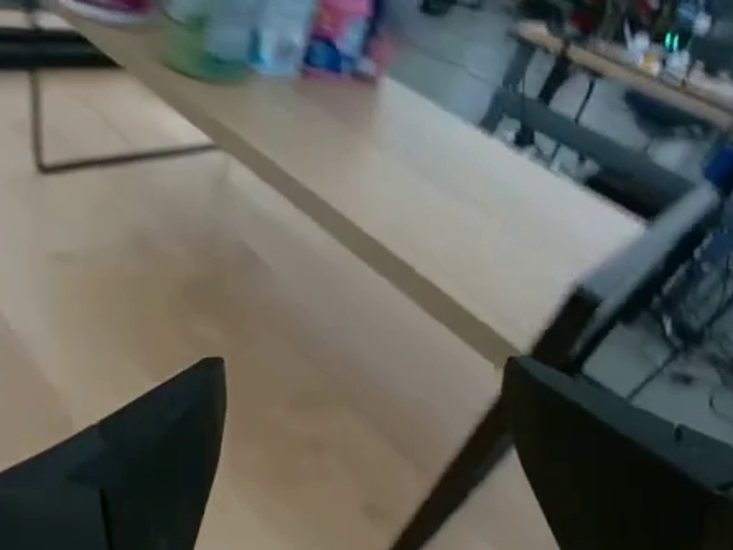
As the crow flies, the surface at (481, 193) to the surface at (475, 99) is 4.01 m.
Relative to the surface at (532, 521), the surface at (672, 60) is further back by 2.09 m.
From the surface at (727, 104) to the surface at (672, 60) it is 0.41 m.
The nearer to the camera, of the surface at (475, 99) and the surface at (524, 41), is the surface at (524, 41).
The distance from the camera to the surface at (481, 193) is 0.29 m.
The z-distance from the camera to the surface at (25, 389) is 0.26 m.
